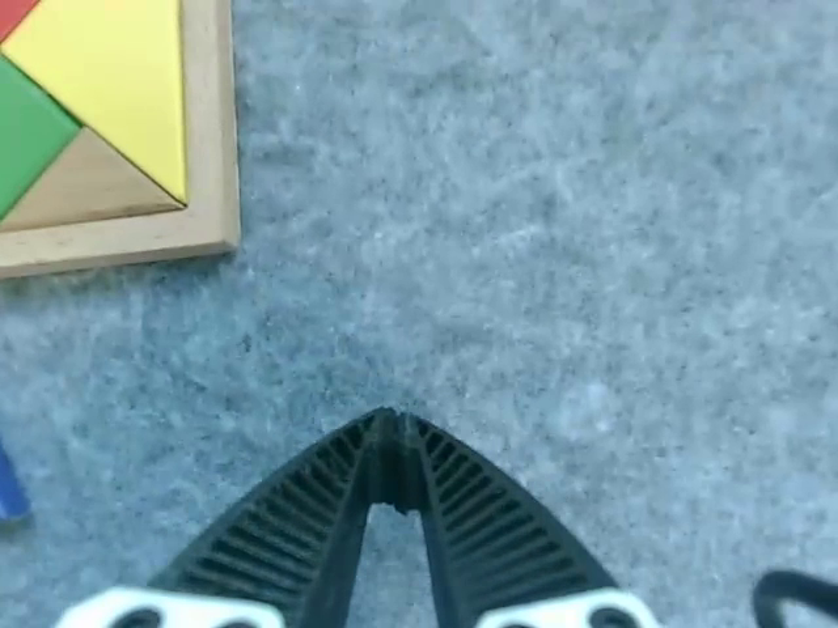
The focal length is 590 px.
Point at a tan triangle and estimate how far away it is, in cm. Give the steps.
Location: (92, 183)
Endpoints: (80, 131), (91, 220)
Span in pixels = √((91 − 80)² + (220 − 131)²) = 90 px
Actual span ≈ 2.3 cm
Depth = focal length × actual span ÷ span in pixels = 590 × 2.3 ÷ 90 = 15.1 cm
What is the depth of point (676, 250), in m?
0.137
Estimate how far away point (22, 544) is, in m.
0.142
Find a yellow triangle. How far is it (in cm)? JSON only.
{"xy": [106, 58], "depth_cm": 14.9}
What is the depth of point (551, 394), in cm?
13.5
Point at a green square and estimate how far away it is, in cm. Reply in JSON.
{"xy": [36, 130], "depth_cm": 14.7}
